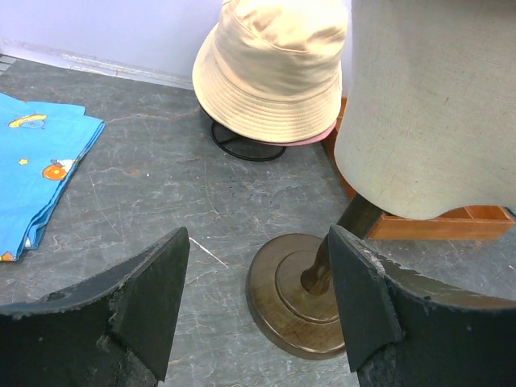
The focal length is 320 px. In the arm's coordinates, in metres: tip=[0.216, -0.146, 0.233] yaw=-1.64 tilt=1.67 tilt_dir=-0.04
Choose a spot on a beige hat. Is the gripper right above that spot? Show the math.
Beige hat: at (268, 76)
Spot straight below the gripper: (198, 374)
Offset right in the image: about 0.028 m
Offset up in the image: about 0.316 m
Image right, in the arm's axes = (cos(yaw), sin(yaw)) = (cos(-1.64), sin(-1.64)) = (-0.069, -0.998)
Image up, in the arm's axes = (-sin(yaw), cos(yaw)) = (0.998, -0.069)
Move = offset right * image right + offset up * image up = 0.028 * (-0.069, -0.998) + 0.316 * (0.998, -0.069) = (0.313, -0.050) m
Target = tip + move = (0.216, -0.146) + (0.313, -0.050) = (0.529, -0.196) m
Length of the move = sqrt(0.313^2 + (-0.050)^2) = 0.317 m
Lined up (within 0.02 m)? 0.317 >= 0.02, so no
